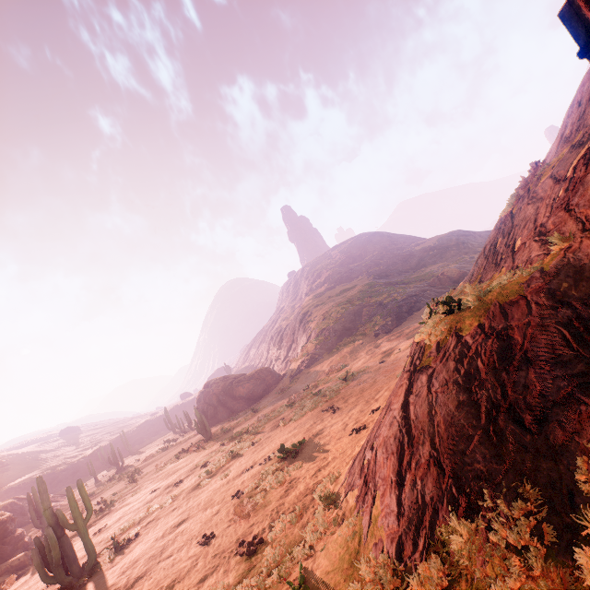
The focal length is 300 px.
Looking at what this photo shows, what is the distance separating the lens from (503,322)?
5.36 metres

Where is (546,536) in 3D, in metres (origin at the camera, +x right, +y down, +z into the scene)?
(3.02, 2.91, 3.54)

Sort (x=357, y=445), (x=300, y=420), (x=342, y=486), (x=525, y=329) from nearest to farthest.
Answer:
(x=525, y=329) < (x=342, y=486) < (x=357, y=445) < (x=300, y=420)

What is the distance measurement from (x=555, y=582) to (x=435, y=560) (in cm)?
137

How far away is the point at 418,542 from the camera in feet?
14.9

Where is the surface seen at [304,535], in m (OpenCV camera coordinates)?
(0.21, 5.17, 6.36)

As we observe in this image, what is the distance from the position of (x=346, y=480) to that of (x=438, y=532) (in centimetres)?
301

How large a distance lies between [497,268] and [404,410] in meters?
5.77

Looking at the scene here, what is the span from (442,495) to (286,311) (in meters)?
74.3

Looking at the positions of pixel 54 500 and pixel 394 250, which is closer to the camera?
pixel 54 500

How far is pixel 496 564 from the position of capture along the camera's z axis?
369cm

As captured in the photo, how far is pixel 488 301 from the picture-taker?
5.82 meters

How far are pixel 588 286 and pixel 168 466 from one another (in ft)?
88.9

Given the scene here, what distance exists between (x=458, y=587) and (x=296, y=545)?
134 inches

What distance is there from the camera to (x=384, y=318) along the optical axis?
119 ft

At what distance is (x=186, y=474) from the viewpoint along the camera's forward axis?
58.3ft

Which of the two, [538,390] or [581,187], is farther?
[581,187]

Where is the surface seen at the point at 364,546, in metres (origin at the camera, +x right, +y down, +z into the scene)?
(1.23, 4.42, 5.20)

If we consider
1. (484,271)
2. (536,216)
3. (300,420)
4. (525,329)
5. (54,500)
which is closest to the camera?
(525,329)

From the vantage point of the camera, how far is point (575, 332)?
14.7 ft

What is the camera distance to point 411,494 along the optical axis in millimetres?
4926

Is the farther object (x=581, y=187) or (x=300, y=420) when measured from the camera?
(x=300, y=420)

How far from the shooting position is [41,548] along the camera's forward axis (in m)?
10.5
